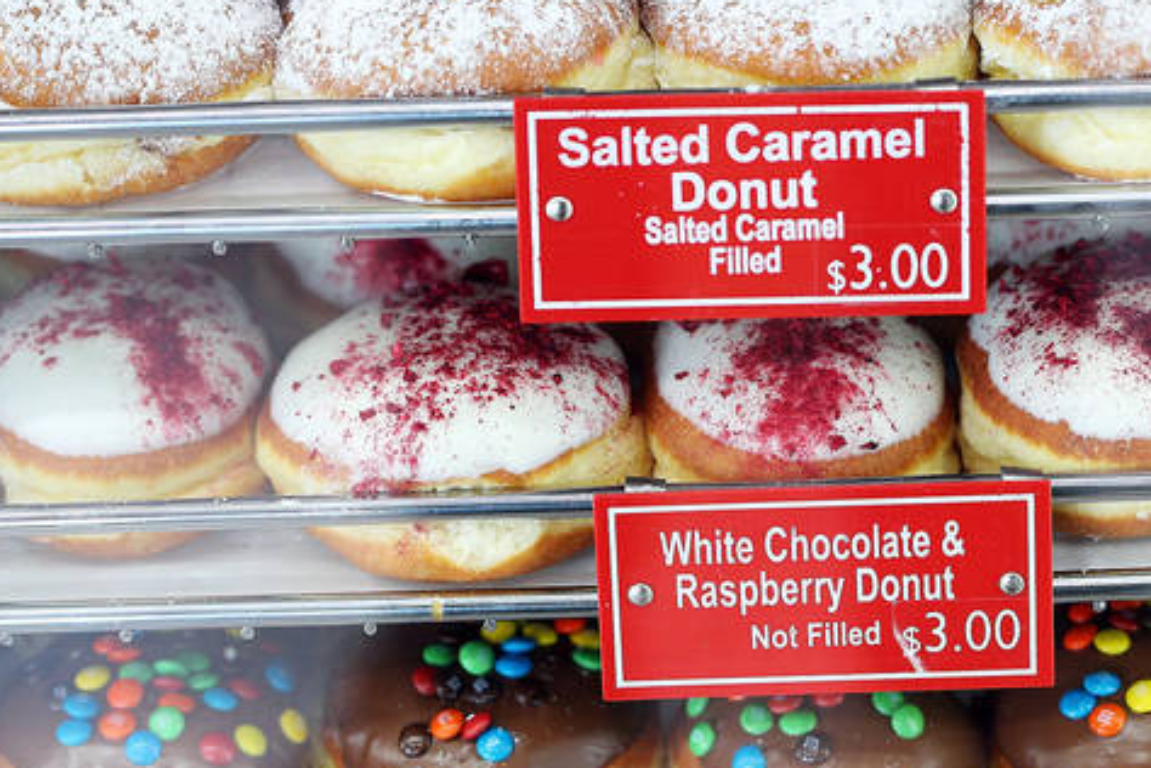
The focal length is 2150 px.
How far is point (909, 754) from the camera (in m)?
0.58
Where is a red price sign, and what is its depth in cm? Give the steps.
Position in the image: (826, 589)
Endpoints: (603, 594), (1050, 579)
Apparent span = √((1050 − 603)² + (594 − 579)²) = 447 px
Physical span ≈ 10.9 cm
Distance from the camera = focal length × physical span / apparent span = 2150 × 10.9 / 447 = 52.4 cm
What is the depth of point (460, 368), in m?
0.56
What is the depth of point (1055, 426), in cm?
55.1
